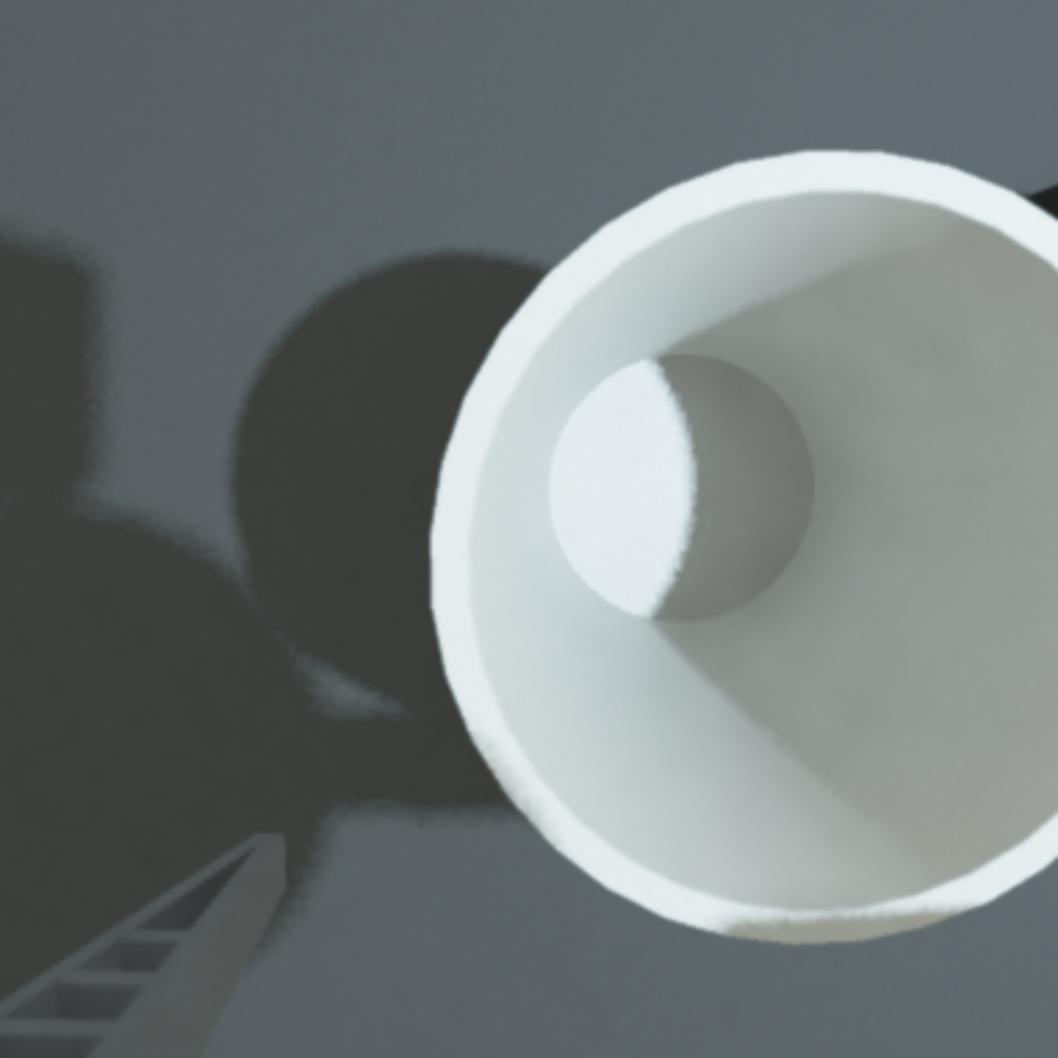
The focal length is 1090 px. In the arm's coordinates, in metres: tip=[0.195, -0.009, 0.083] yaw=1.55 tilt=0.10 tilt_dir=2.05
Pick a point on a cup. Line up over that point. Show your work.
Cup: pixel (823, 547)
Where the gripper would land: (619, 694)
Offset right in the image: about 0.029 m
Offset up in the image: about 0.026 m
Image right, in the arm's axes = (cos(yaw), sin(yaw)) = (cos(1.55), sin(1.55)) = (0.021, 1.000)
Image up, in the arm's axes = (-sin(yaw), cos(yaw)) = (-1.000, 0.021)
Move = offset right * image right + offset up * image up = 0.029 * (0.021, 1.000) + 0.026 * (-1.000, 0.021) = (-0.025, 0.030) m
Goal = tip + move = (0.195, -0.009) + (-0.025, 0.030) = (0.170, 0.021) m
Length of the move = sqrt((-0.025)^2 + 0.030^2) = 0.039 m
Already lined up (within 0.02 m)? 0.039 >= 0.02, so no
